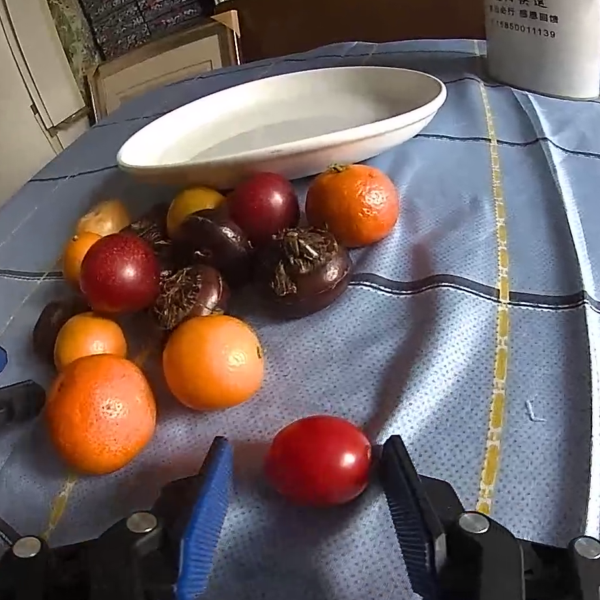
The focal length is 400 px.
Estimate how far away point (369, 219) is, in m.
0.18
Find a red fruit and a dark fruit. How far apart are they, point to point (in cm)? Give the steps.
Red fruit: pixel (120, 273), depth ≈ 15.3 cm
Dark fruit: pixel (305, 270), depth ≈ 16.1 cm
Offset across the image ≈ 7.8 cm
Depth offset = 16.1 − 15.3 = 0.8 cm
Straight-line distance = √(offset across the image² + depth offset²) = √(7.8² + 0.8²) = 7.8 cm
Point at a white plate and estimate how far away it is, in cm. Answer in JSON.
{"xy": [298, 123], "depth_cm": 31.1}
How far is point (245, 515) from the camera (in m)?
0.12
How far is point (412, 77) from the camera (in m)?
0.29
